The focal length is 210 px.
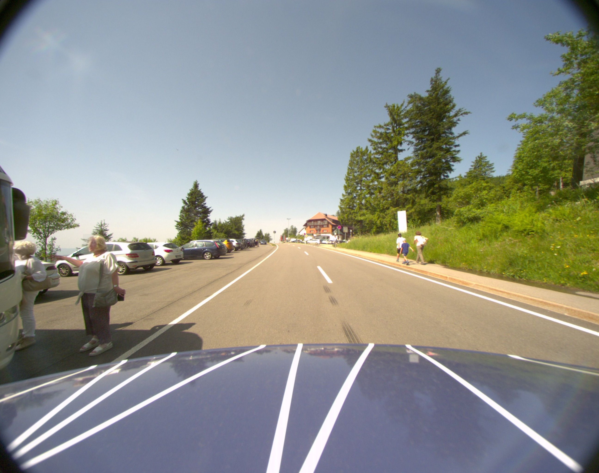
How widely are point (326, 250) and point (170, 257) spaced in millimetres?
16812

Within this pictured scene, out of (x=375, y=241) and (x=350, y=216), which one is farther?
(x=350, y=216)

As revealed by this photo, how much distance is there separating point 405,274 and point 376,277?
1.65 m

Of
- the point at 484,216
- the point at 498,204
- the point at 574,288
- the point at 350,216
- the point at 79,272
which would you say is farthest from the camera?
the point at 350,216

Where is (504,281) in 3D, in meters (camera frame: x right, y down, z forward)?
(7.12, 1.49, 7.36)

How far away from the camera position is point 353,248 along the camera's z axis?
84.4ft

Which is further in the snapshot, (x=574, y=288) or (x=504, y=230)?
(x=504, y=230)

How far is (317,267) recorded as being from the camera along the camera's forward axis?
37.6 feet

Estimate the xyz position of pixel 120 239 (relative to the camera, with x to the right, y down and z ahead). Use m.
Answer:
(-28.34, 0.10, 33.04)

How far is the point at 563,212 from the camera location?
25.3ft

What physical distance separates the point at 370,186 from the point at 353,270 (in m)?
29.3

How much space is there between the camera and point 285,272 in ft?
32.8

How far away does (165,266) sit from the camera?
1347cm

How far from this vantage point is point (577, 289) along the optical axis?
5.57m

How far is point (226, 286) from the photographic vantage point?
24.7 feet

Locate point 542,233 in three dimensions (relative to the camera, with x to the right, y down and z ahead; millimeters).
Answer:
(8731, -198, 7598)

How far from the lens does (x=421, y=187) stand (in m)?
29.3

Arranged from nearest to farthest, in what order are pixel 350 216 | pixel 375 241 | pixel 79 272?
1. pixel 79 272
2. pixel 375 241
3. pixel 350 216

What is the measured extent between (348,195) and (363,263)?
31.7m

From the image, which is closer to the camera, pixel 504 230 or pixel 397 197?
pixel 504 230

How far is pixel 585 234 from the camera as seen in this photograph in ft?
22.4

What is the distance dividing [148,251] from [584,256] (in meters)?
17.1

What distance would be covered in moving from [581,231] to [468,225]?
459cm
